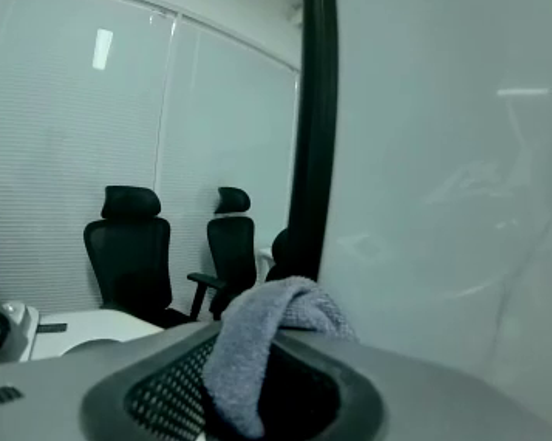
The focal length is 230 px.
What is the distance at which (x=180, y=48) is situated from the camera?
114.6 centimetres

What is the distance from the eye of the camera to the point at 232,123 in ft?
4.902

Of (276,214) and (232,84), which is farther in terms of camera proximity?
(276,214)

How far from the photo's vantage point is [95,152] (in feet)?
3.131

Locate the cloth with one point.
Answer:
(260, 345)

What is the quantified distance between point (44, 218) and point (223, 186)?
42.59 inches

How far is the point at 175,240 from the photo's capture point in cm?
135.3

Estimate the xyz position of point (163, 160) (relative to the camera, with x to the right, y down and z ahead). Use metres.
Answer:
(-0.644, -0.349, 1.218)

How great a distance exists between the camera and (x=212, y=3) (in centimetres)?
120.7

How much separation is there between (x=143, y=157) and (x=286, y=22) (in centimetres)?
169.6

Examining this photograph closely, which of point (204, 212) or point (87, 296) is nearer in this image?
point (87, 296)

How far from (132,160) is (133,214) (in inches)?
12.17

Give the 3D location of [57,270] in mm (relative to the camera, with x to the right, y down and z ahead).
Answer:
(-1122, 278, 897)

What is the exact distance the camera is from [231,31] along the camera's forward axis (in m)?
1.341

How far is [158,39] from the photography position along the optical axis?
1045 millimetres

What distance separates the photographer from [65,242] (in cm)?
91.4

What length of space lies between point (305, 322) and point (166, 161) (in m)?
1.362
